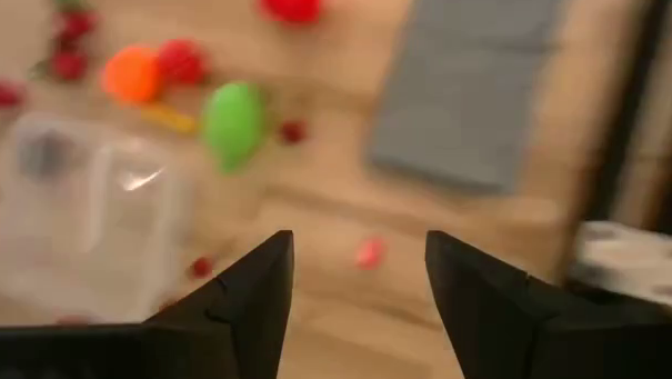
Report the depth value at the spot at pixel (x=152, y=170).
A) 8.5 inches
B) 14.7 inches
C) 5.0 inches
B
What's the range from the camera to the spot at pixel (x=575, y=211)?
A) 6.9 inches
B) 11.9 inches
B
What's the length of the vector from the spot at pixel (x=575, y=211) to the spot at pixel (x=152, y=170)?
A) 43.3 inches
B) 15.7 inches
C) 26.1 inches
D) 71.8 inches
B
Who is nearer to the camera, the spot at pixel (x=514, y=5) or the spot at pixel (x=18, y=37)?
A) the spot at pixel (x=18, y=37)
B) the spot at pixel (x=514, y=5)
B
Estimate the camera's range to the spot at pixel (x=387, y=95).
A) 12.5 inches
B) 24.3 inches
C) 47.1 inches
A
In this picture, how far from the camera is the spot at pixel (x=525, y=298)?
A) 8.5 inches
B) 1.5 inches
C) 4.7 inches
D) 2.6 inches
D
